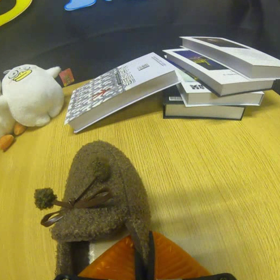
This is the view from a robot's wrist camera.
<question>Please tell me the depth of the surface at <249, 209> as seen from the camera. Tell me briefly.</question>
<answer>Looks like 189 mm.</answer>
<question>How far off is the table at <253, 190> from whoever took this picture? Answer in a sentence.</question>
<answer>It's about 207 mm away.</answer>
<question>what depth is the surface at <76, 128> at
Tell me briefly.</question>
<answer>Approximately 341 mm.</answer>
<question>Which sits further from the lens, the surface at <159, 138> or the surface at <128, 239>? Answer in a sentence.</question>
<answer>The farther one is the surface at <159, 138>.</answer>
